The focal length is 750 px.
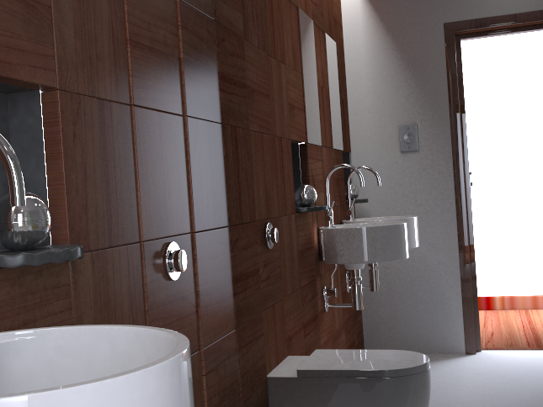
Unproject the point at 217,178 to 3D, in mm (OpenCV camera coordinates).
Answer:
(-161, -74, 2223)

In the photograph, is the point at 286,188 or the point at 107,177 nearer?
the point at 107,177

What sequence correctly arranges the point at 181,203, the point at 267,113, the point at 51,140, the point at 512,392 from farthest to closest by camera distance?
the point at 267,113
the point at 512,392
the point at 181,203
the point at 51,140

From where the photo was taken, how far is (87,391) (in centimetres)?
73

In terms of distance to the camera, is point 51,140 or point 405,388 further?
point 405,388

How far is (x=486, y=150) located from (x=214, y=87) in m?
0.81

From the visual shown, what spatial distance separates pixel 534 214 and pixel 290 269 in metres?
0.70

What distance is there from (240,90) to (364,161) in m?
0.44

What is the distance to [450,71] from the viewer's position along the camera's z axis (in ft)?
6.94

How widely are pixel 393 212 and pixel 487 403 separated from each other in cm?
59

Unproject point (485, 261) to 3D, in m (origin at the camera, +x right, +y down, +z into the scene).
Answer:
(0.59, 0.16, 2.11)

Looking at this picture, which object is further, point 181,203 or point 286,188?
point 286,188

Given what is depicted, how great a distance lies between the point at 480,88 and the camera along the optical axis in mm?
2097

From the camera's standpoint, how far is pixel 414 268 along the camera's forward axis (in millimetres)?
2159

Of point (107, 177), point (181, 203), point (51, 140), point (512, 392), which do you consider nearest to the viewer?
point (51, 140)

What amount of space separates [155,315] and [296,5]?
104 cm

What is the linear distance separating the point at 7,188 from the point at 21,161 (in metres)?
0.06

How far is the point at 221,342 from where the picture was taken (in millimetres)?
2169

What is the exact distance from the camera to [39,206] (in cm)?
122

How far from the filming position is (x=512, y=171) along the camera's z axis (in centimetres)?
208

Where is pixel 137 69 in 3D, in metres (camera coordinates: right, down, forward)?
(-0.32, -0.32, 1.75)

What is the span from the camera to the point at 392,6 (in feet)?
7.06

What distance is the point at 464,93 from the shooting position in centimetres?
211
